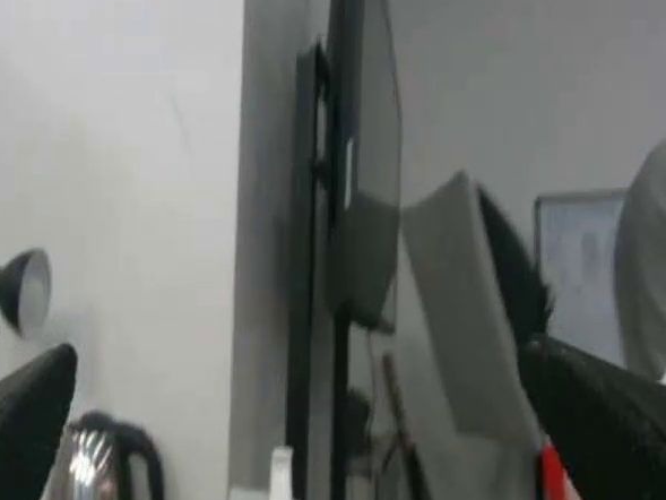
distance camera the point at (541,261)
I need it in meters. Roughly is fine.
~2.76 meters

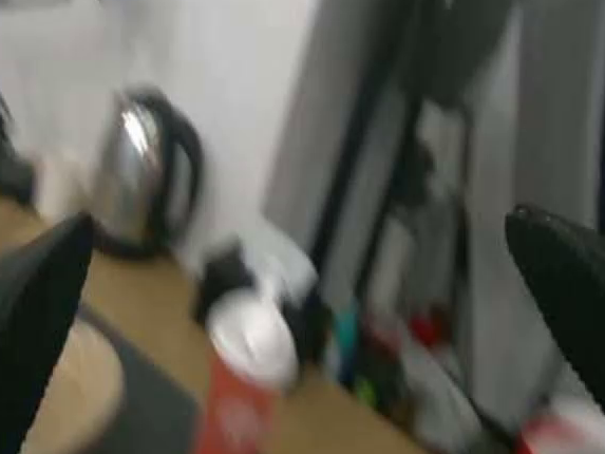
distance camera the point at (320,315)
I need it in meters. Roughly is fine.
~0.90 meters

